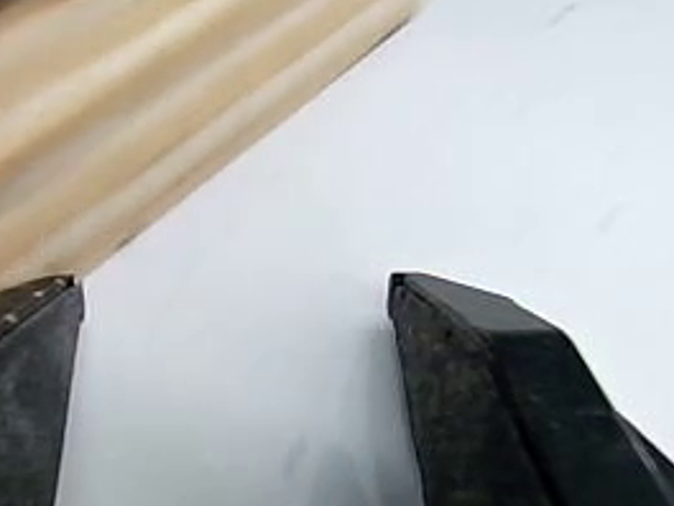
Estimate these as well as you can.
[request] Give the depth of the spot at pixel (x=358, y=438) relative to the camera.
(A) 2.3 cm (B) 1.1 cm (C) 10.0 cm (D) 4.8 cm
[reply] (C) 10.0 cm
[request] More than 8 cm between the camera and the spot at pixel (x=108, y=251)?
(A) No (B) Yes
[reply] (B) Yes
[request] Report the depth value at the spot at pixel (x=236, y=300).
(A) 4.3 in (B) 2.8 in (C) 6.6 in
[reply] (A) 4.3 in
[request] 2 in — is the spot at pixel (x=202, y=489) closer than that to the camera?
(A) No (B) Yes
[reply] (A) No
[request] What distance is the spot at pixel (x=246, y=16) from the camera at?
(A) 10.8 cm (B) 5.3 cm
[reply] (A) 10.8 cm
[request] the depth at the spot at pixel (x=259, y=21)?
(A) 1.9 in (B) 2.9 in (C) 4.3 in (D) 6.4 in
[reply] (C) 4.3 in
